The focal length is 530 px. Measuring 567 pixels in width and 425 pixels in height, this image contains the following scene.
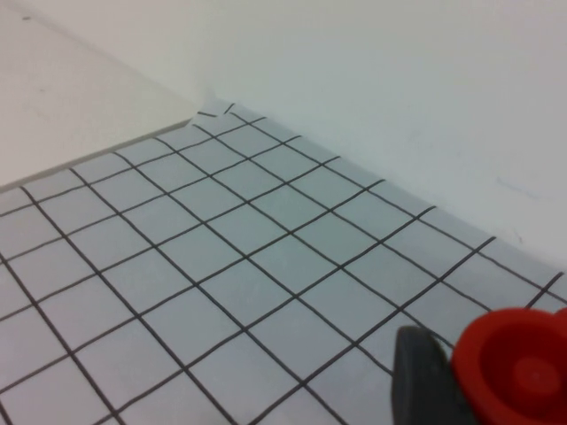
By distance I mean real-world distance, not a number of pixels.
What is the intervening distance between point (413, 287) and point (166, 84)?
365 mm

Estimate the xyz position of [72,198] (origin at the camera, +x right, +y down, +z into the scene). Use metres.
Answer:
(-0.149, -0.016, 0.391)

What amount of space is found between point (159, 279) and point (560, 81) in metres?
0.256

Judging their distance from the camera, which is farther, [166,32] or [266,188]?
[166,32]

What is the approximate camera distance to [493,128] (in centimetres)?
33.2

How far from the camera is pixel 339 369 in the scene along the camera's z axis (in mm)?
281

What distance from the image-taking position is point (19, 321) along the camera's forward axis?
0.982ft

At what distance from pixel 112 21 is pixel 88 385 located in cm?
45.2

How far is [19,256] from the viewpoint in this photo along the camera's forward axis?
34.2 centimetres

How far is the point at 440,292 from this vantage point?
0.322 meters

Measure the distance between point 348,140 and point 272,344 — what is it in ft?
0.634

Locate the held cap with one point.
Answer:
(518, 368)

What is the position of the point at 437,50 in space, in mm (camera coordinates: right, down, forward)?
(100, -106, 337)

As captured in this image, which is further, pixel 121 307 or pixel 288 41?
pixel 288 41

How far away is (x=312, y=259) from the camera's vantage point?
347 mm

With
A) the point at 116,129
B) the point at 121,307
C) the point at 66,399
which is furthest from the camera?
the point at 116,129

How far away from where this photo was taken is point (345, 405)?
264mm

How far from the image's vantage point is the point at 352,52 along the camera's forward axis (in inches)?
15.04
